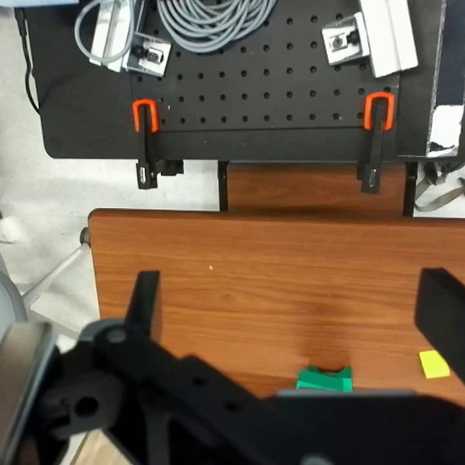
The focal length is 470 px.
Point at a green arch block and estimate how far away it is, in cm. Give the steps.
Location: (325, 380)
Edge pixels: (298, 378), (351, 379)
Size in the image = sqrt((351 - 298)**2 + (379 - 378)**2) = 53 px
Physical size ~ 7.5 cm
Depth = focal length * physical size / size in the image = 470 * 7.5 / 53 = 66.5 cm
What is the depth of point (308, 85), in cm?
52.4
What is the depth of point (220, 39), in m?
0.527
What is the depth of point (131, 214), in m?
0.697
